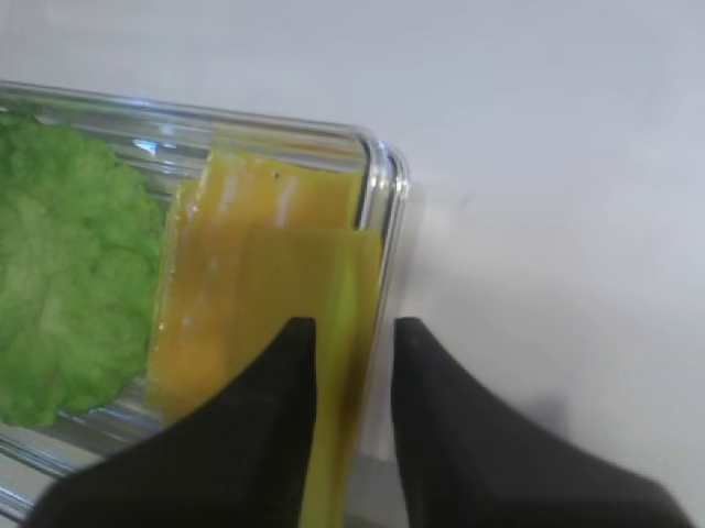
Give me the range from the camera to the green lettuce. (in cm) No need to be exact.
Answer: 21
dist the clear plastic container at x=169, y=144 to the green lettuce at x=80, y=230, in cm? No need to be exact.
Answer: 5
